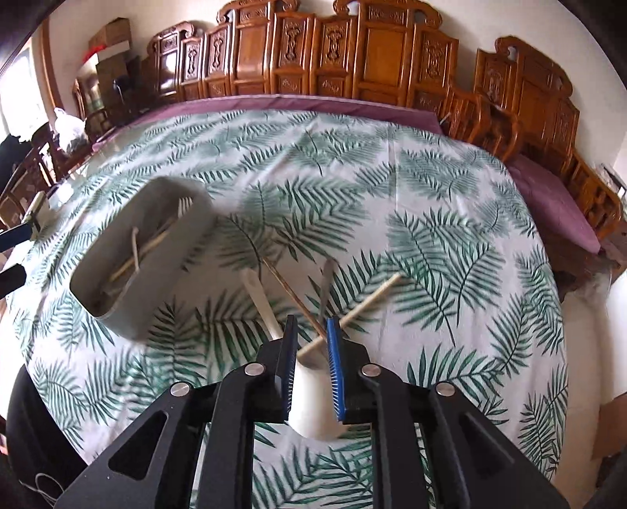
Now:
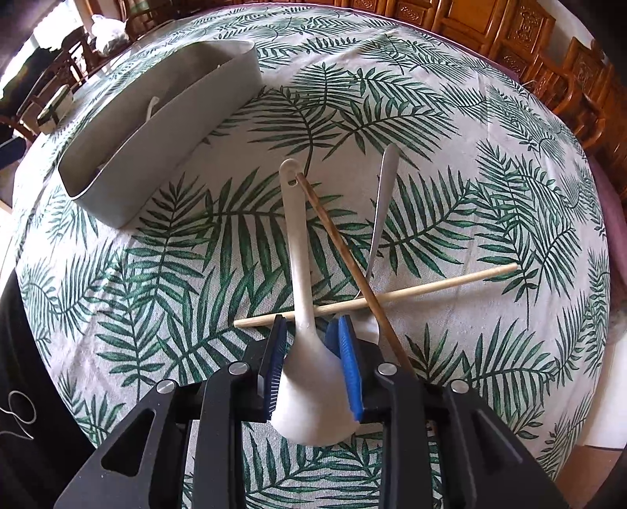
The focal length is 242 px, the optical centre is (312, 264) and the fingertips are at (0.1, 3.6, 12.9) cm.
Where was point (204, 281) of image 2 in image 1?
[207, 370]
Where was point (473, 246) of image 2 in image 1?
[388, 304]
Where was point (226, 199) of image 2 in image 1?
[210, 312]
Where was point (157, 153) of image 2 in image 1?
[154, 283]
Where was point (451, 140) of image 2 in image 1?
[362, 227]
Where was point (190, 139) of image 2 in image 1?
[173, 268]
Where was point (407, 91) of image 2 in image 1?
[325, 191]
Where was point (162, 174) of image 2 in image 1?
[158, 297]
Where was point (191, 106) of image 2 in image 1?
[170, 245]
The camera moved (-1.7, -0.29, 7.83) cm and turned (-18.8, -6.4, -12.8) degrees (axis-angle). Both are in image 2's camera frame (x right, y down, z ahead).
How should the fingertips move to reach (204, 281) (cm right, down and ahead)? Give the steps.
Same point in image 1: (207, 370)
Lens distortion: too large to triangulate
Estimated depth: about 13.8 cm
Right of the camera: about -6.6 cm
Down from the camera: about 1.0 cm
Offset = (right, down, depth) - fingertips = (-6.6, 1.0, 13.8) - (0.1, 3.6, 12.9) = (-6.7, -2.6, 0.9) cm
Between the fingers? no
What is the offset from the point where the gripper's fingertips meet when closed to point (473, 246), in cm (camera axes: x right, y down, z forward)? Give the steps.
Same point in image 1: (388, 304)
Lens distortion: too large to triangulate
Estimated depth: about 14.4 cm
Right of the camera: about 11.5 cm
Down from the camera: about -1.3 cm
Offset = (right, down, depth) - fingertips = (11.5, -1.3, 14.4) - (0.1, 3.6, 12.9) = (11.4, -4.9, 1.5) cm
Between the fingers? no
